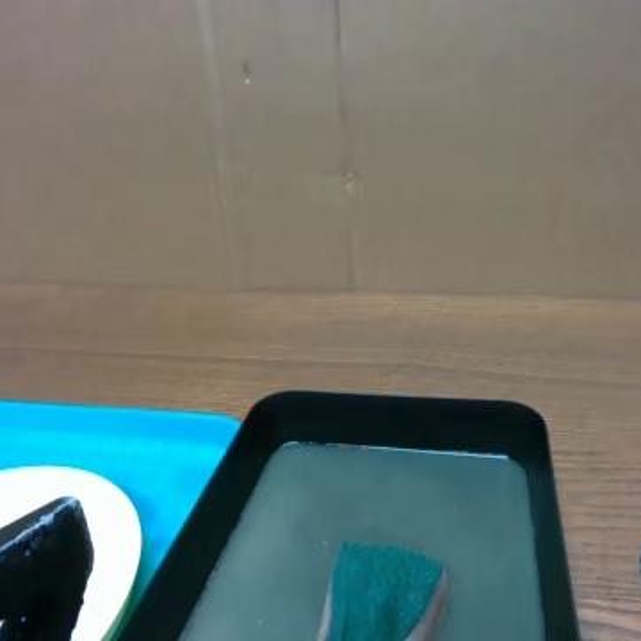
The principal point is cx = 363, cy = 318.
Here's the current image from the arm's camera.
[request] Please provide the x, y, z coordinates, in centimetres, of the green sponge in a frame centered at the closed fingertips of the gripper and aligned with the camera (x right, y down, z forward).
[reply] (1.1, 9.1, 16.4)
